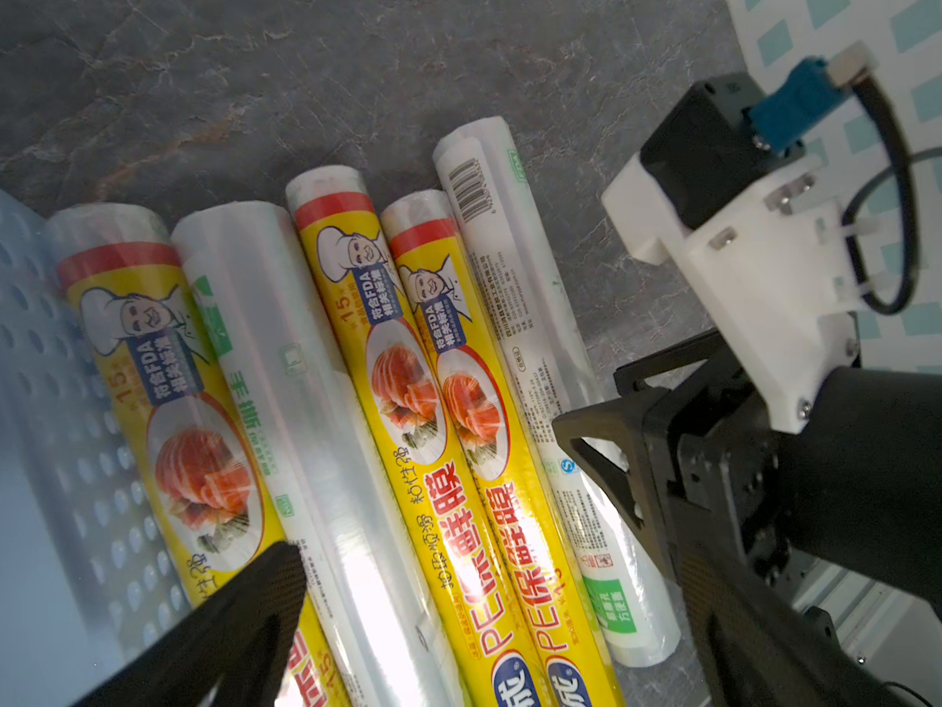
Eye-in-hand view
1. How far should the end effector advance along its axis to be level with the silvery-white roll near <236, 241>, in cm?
10.3 cm
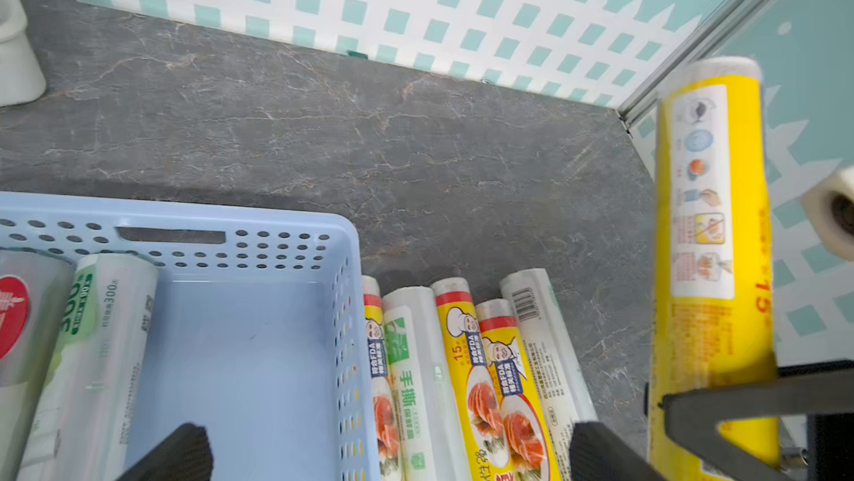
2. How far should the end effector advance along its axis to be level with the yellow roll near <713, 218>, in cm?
7.7 cm
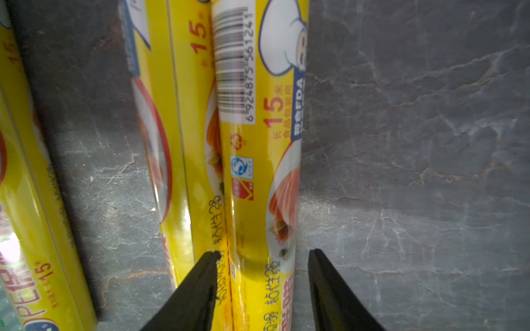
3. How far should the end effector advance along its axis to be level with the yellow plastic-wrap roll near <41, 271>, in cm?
2.4 cm
